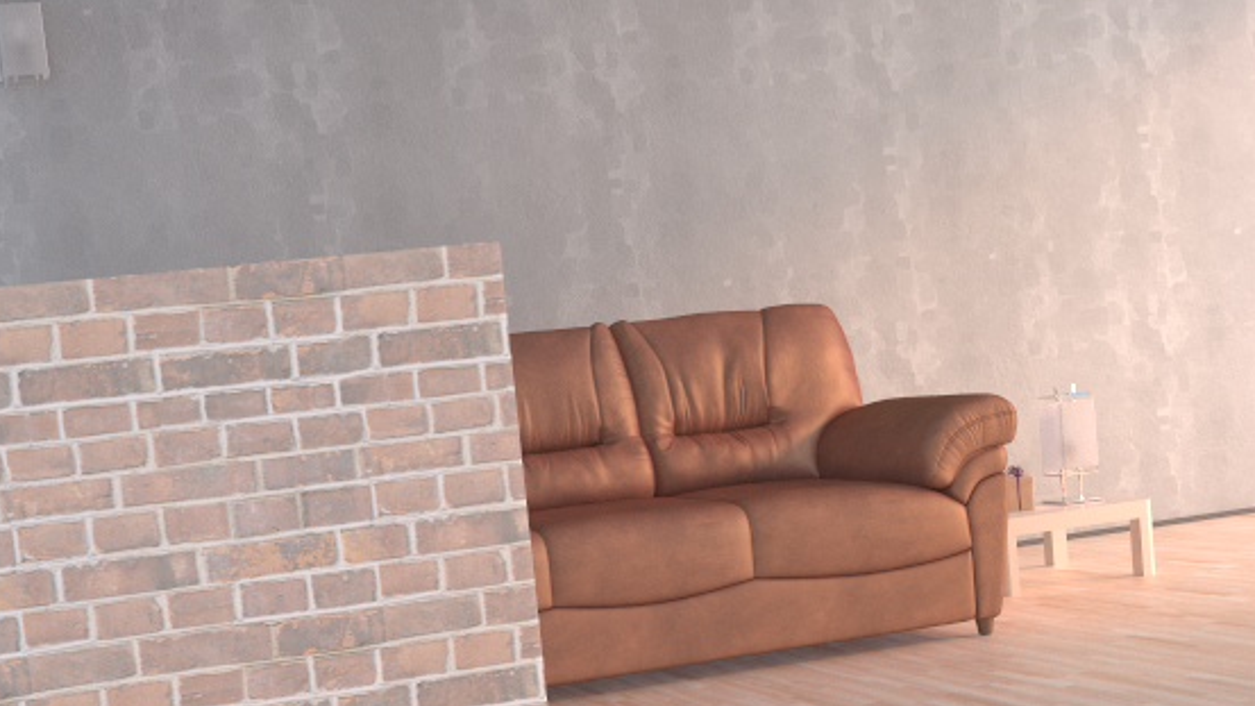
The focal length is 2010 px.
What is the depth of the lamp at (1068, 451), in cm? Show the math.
Endpoints: (1075, 388), (1083, 500)
Physical size ≈ 36.1 cm
Apparent size = sqrt((1083 - 1075)^2 + (500 - 388)^2) = 112 px
Distance from the camera = focal length * physical size / apparent size = 2010 * 36.1 / 112 = 647.9 cm
